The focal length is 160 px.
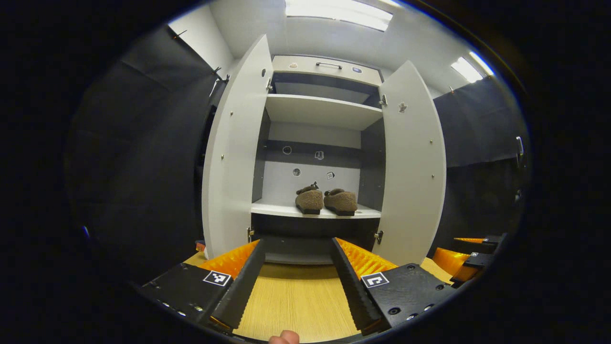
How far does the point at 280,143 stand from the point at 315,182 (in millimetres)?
280

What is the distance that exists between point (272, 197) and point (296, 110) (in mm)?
476

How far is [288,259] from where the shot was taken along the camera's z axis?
46.6 cm

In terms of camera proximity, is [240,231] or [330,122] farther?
[330,122]

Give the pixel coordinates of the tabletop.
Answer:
(296, 306)

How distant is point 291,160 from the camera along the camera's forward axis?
74.2 centimetres

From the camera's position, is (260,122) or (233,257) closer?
(233,257)

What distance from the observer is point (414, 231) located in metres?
0.299

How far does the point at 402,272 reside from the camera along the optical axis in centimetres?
6.1

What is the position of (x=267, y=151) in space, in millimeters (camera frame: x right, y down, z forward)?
(-183, -122, 733)

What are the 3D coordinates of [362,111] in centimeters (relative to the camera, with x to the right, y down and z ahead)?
(22.2, -27.4, 51.7)

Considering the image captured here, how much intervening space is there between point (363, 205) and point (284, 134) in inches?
21.60

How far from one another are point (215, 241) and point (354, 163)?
714 mm

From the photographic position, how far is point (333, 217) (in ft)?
1.519

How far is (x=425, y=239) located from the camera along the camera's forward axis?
0.252 metres

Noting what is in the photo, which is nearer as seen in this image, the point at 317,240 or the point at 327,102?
the point at 327,102

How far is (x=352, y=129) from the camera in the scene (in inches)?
28.74

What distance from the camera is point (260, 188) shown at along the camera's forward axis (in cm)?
68.3
